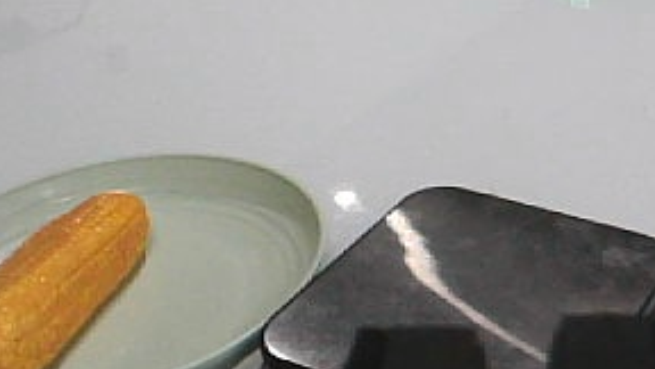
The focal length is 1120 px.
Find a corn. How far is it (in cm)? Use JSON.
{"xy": [26, 310], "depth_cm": 46.7}
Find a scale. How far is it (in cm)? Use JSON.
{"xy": [465, 258], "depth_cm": 48.8}
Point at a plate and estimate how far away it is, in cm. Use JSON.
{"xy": [233, 226], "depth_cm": 57.5}
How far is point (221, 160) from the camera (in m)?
0.60
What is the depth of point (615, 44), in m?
0.80
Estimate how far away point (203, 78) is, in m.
0.77
